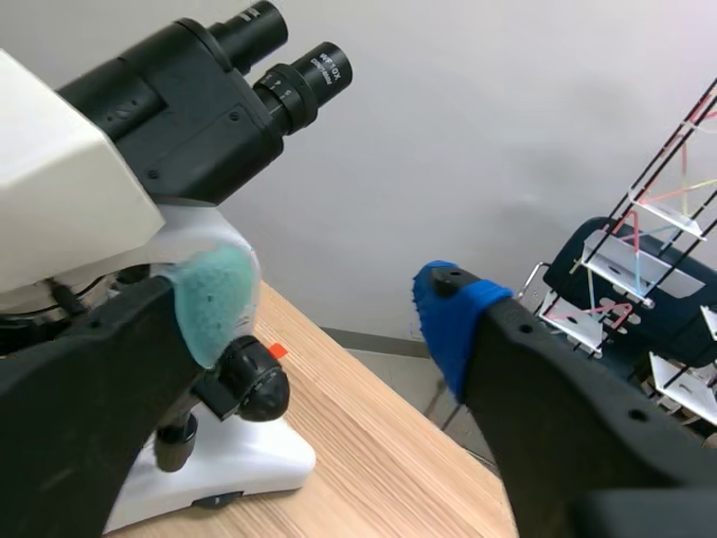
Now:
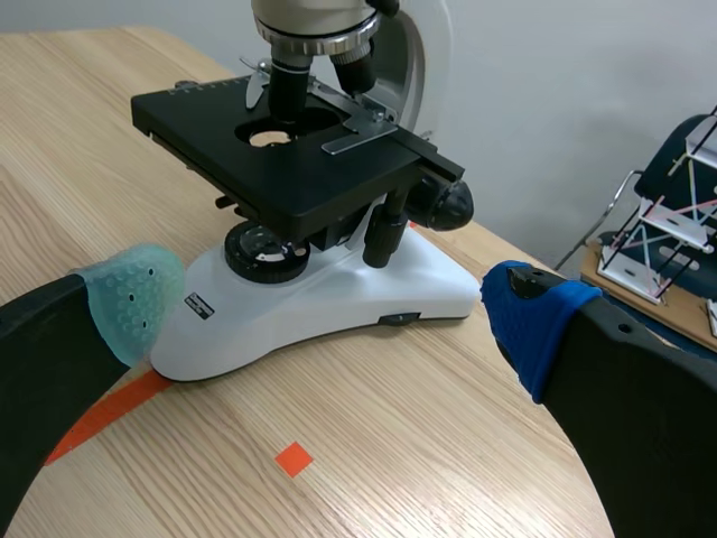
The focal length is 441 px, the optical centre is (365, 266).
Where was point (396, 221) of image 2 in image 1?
[183, 436]
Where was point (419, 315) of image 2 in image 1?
[242, 493]
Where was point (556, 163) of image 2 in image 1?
[474, 246]
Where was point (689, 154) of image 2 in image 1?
[583, 261]
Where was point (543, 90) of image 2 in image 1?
[460, 179]
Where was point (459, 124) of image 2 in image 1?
[380, 205]
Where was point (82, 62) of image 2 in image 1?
out of view
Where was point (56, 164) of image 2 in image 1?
out of view
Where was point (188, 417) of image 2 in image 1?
out of view
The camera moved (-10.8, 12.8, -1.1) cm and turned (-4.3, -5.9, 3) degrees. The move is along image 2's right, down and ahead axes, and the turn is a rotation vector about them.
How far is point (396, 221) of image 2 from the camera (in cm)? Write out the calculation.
In image 1: (183, 436)
Lens distortion: small
Corrected for the turn = (183, 436) rotated by (4.3, 5.9, -3) degrees = (246, 401)
Parallax in y = 401 - 221 = 180 px
Pixels from centre = 401 - 266 = 135 px
Depth = (focal length * move down - pixels from centre * move ahead) / parallax = (441 * 12.8 - 135 * (-1.1)) / 180 = (5644.8 - (-148.5)) / 180 = 5793.3 / 180 = 32.2 cm
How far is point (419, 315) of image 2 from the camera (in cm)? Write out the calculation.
In image 1: (242, 493)
Lens distortion: small
Corrected for the turn = (242, 493) rotated by (4.3, 5.9, -3) degrees = (304, 453)
Parallax in y = 453 - 315 = 138 px
Pixels from centre = 453 - 266 = 187 px
Depth = (focal length * move down - pixels from centre * move ahead) / parallax = (441 * 12.8 - 187 * (-1.1)) / 138 = (5644.8 - (-205.7)) / 138 = 5850.5 / 138 = 42.4 cm
